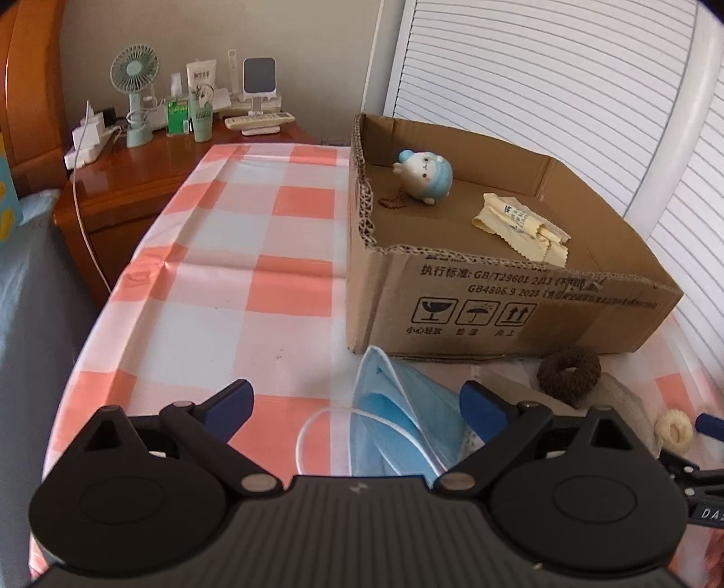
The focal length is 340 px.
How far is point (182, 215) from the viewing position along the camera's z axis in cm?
26.1

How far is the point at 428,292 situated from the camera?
15.2cm

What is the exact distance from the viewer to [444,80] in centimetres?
66.4

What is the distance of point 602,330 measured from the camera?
0.188m

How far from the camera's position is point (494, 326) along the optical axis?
0.575 feet

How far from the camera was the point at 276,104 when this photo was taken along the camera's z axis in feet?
2.103

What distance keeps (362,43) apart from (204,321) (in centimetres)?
92.3

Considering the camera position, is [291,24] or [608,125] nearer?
[608,125]

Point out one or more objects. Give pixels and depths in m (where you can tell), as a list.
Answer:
- checked worktop (254,253): 0.241 m
- cardboard box (498,294): 0.156 m
- pale yellow cloth (525,226): 0.271 m
- small plush toy (428,174): 0.271 m
- blue face mask (398,421)
- cream hair tie (674,430)

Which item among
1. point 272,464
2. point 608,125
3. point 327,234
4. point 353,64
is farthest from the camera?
point 353,64

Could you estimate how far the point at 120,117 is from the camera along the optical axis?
0.523 metres

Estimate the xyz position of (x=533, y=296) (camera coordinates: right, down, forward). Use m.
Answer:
(0.092, -0.003, 0.159)

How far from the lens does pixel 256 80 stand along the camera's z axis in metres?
0.523

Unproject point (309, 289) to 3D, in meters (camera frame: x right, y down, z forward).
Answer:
(-0.032, -0.009, 0.225)

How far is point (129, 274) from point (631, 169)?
2.110 ft

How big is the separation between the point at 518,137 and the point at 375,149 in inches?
15.57

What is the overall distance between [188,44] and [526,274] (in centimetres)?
87.2

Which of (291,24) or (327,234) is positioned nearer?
(327,234)
